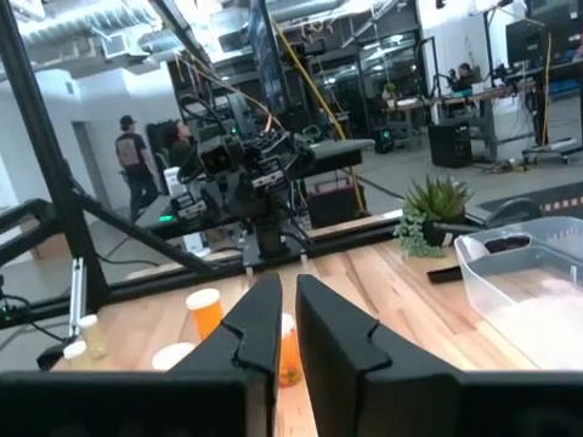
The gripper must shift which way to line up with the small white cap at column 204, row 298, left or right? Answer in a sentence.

The side of the gripper that the small white cap at column 204, row 298 is on is the left.

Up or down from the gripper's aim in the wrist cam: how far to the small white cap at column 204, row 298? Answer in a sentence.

Aligning the fingers with the small white cap at column 204, row 298, as seen in the wrist camera, takes a vertical move of 23.0cm down.

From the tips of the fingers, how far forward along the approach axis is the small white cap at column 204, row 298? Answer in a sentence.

For the fingertips to be even with the small white cap at column 204, row 298, the arm must advance 36.8cm.

